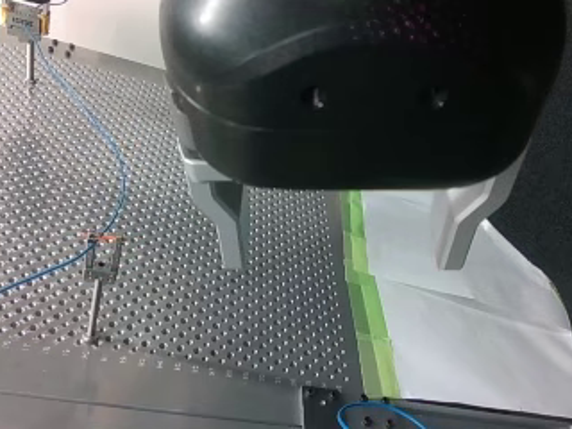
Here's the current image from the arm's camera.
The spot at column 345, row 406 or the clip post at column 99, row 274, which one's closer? the clip post at column 99, row 274
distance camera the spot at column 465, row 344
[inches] about 31.2 in
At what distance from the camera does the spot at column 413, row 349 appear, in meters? about 0.752 m
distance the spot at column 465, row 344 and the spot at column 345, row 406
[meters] about 0.246 m
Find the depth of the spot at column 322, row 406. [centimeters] about 63.4 cm
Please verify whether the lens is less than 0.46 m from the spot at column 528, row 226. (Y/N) N
